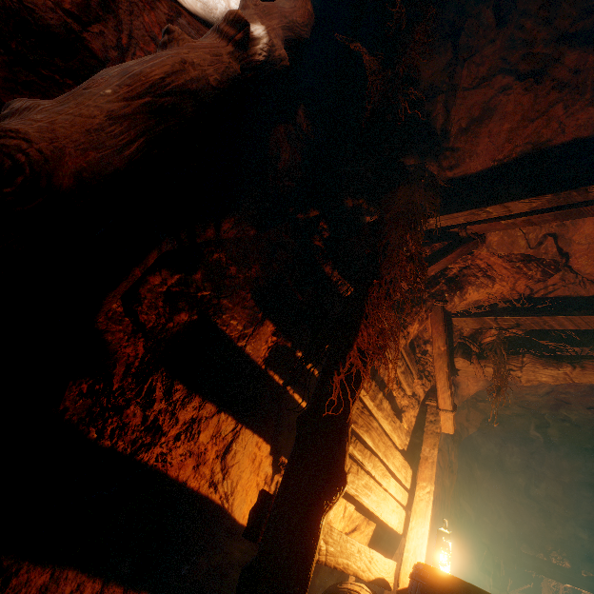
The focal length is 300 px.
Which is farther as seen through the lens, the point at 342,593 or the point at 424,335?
the point at 424,335

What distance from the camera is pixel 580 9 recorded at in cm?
216

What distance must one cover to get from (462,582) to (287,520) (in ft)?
5.25

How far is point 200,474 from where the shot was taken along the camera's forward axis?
2.00 meters

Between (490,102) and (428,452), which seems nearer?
(490,102)

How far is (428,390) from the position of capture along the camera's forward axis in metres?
4.57

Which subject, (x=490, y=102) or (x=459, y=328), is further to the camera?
(x=459, y=328)

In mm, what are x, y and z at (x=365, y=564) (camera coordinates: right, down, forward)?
(624, 2455, 2765)

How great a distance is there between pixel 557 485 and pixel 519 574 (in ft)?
17.3

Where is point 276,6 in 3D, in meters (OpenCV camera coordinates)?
(-0.13, -1.87, 1.97)

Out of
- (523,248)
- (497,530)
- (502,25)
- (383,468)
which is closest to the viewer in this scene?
(502,25)

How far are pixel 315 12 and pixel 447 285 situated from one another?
10.5ft

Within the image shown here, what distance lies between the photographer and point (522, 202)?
9.73ft

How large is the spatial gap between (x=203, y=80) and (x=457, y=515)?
28.1 ft

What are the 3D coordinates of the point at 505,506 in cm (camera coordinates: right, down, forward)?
(647, 650, 933)

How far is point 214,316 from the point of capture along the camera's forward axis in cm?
206

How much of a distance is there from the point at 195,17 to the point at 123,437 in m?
2.70

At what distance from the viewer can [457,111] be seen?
2.87m

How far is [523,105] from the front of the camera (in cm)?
267

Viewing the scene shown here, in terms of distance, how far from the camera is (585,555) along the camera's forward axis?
8570mm

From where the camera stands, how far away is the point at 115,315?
160 centimetres

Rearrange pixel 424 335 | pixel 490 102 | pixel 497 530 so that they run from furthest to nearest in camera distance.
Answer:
pixel 497 530
pixel 424 335
pixel 490 102

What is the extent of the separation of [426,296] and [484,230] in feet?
3.31
